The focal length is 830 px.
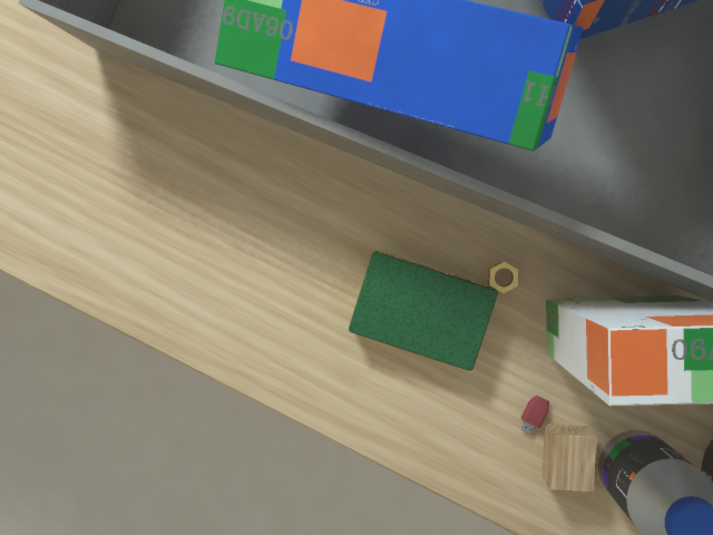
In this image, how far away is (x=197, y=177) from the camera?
1.943 ft

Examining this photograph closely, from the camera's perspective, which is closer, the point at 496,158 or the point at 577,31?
the point at 577,31

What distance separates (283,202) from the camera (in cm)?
59.0

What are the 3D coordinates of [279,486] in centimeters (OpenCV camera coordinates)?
(-12.1, 34.3, 130.8)

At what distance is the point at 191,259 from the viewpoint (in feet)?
1.953

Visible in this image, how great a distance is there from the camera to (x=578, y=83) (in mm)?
573

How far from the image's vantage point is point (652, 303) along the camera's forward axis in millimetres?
526

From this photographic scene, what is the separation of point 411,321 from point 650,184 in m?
0.190

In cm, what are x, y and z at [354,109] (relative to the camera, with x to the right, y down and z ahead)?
(-0.1, -11.0, 58.2)

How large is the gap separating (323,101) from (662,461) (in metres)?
0.322

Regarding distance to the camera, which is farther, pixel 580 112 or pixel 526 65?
pixel 580 112

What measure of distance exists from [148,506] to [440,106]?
107.2 centimetres

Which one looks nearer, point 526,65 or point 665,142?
point 526,65

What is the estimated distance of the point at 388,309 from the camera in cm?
56.1

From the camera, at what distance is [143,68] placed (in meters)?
0.587

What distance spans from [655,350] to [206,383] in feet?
3.238

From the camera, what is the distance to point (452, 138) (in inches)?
22.79

